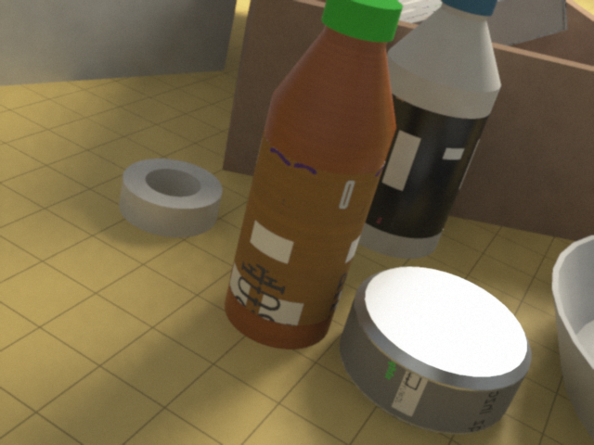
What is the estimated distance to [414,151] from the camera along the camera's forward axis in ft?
1.304

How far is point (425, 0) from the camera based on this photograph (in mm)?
616

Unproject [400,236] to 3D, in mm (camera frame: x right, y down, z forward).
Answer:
(62, 9, 425)

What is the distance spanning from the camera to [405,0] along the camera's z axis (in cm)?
64.4

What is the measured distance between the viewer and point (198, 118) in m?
0.539

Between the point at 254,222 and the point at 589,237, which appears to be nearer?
the point at 254,222

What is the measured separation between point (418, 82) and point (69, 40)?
27.9 centimetres

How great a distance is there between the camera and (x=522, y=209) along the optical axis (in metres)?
0.497

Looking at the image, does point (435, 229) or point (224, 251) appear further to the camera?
point (435, 229)

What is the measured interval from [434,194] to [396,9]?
0.160 m

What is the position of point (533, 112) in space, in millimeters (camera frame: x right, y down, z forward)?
(153, -71, 459)

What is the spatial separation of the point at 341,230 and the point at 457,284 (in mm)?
83

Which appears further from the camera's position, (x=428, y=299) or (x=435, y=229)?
(x=435, y=229)

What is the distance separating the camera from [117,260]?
364 mm

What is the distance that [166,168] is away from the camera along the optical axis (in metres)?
0.420

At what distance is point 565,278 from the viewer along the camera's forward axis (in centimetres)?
38.4

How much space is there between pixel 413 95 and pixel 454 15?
47 millimetres
